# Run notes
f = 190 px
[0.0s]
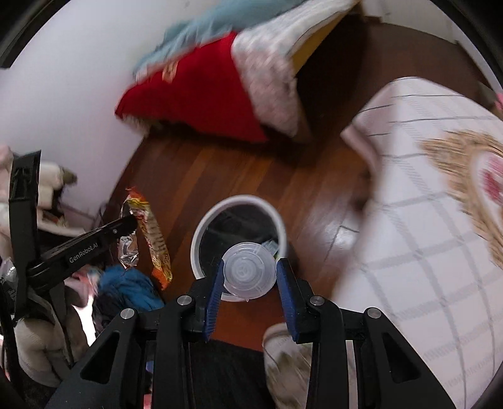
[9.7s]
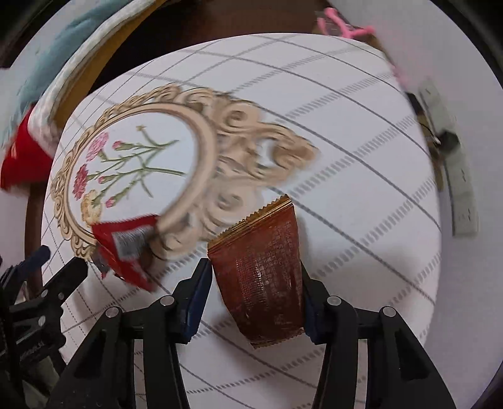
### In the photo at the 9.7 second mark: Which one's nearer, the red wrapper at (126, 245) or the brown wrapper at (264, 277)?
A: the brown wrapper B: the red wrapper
A

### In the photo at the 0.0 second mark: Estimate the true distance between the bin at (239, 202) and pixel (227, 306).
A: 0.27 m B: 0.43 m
B

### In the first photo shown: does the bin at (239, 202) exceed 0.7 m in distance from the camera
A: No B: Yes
A

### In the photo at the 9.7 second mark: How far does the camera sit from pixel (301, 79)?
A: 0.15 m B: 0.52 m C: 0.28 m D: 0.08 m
A

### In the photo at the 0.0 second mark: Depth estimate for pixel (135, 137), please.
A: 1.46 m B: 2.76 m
A

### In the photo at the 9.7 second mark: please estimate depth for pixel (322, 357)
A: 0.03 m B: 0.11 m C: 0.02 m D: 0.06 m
B

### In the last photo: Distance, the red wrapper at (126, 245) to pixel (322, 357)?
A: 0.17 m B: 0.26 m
A

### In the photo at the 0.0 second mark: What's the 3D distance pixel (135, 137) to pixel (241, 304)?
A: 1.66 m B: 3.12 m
A

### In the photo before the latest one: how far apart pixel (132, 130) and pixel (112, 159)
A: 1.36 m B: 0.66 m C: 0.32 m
C

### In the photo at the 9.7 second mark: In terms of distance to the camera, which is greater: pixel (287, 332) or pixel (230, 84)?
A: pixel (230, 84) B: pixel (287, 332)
A

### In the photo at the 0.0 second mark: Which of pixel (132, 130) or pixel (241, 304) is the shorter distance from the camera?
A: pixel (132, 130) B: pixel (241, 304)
B

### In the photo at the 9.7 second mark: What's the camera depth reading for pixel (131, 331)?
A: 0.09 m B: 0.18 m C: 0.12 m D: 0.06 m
D

